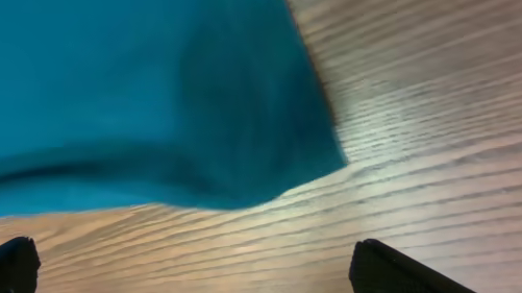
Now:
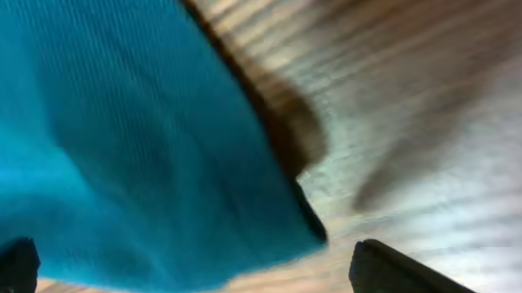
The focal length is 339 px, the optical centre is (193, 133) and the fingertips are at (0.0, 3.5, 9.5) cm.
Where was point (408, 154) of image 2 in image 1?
[389, 124]
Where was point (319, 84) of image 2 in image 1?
[352, 78]
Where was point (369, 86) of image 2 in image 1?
[379, 81]
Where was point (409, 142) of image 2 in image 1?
[391, 116]
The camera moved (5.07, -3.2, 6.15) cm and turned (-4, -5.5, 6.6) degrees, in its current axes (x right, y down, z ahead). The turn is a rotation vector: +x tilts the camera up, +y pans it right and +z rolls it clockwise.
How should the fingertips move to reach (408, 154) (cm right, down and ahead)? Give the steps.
Same point in image 1: (389, 124)
Lens distortion: small
Without the rotation = (389, 124) rotated by (4, 5.5, -6.6) degrees = (433, 73)
Shift in y = 73 - 154 = -81 px
Pixels from centre = 73 - 133 = -60 px
Depth = (focal length · move down - pixels from centre · move ahead) / shift = (339 · (-3.2) - (-60) · 6.15) / (-81) = (-1084.8 - (-369)) / (-81) = -715.8 / (-81) = 8.8 cm
Right of the camera = (x - centre x) · depth / focal length = (408 - 193) · 8.8 / 339 = 5.6 cm
Down from the camera = (y - centre y) · depth / focal length = (154 - 133) · 8.8 / 339 = 0.5 cm
Offset = (right, down, depth) - fingertips = (5.6, 0.5, 8.8) - (0.0, 3.5, 9.5) = (5.6, -3.0, -0.7) cm
Is that point where the fingertips would close? no
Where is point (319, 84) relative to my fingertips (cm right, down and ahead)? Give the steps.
Same point in image 1: (352, 78)
Lens distortion: small
Without the rotation = (352, 78) rotated by (4, 5.5, -6.6) degrees = (387, 29)
Shift in x = 387 - 319 = 68 px
Pixels from centre = 387 - 193 = 194 px
Depth = (focal length · move right - pixels from centre · move ahead) / shift = (339 · 5.07 - 194 · 6.15) / 68 = (1718.73 - 1193.1) / 68 = 525.63 / 68 = 7.7 cm
Right of the camera = (x - centre x) · depth / focal length = (319 - 193) · 7.7 / 339 = 2.9 cm
Down from the camera = (y - centre y) · depth / focal length = (84 - 133) · 7.7 / 339 = -1.1 cm
Offset = (right, down, depth) - fingertips = (2.9, -1.1, 7.7) - (0.0, 3.5, 9.5) = (2.9, -4.6, -1.8) cm
Is that point where the fingertips would close? no
